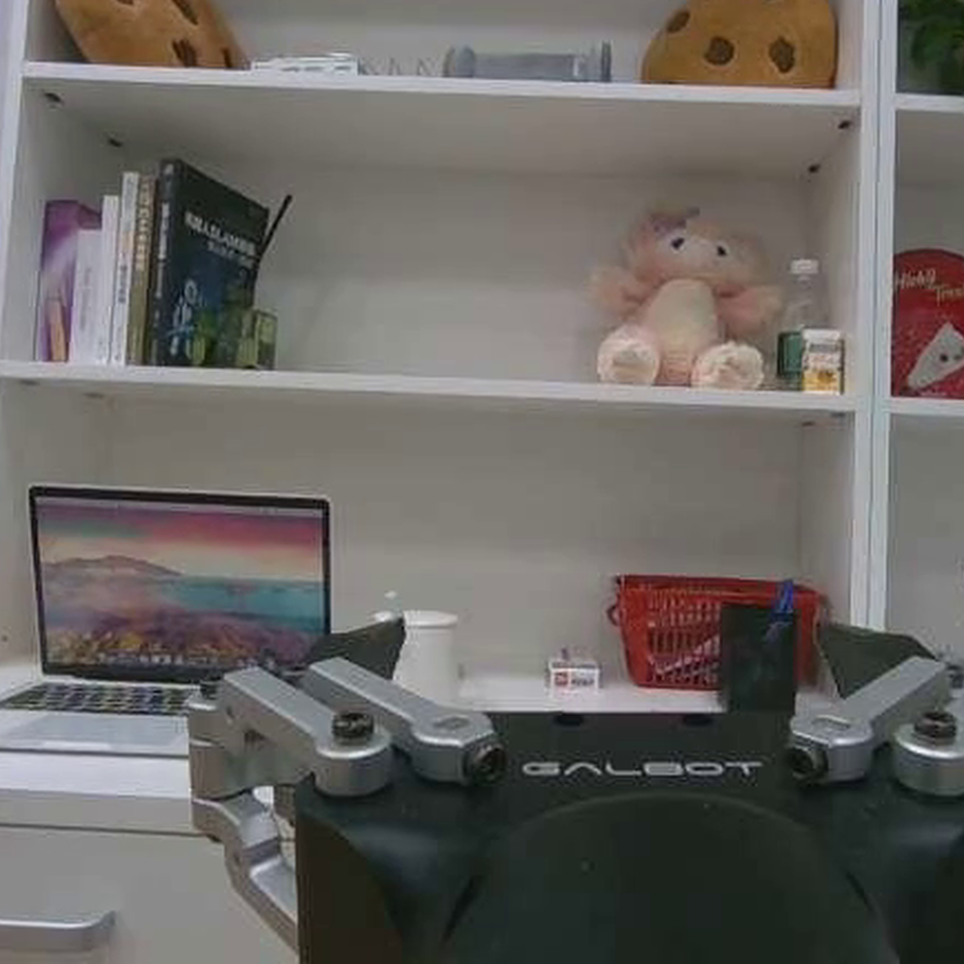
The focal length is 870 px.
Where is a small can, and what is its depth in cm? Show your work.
Pixel: (825, 352)
Endpoints: (822, 329), (822, 394)
Apparent size = 394 − 329 = 65 px
Actual size ≈ 7.5 cm
Depth = focal length × actual size / apparent size = 870 × 7.5 / 65 = 100.4 cm
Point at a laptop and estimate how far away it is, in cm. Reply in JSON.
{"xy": [167, 587], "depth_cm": 87.3}
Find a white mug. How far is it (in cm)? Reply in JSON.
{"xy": [429, 674], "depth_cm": 83.1}
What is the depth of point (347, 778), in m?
0.117
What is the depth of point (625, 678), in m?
1.071
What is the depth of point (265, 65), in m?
1.098
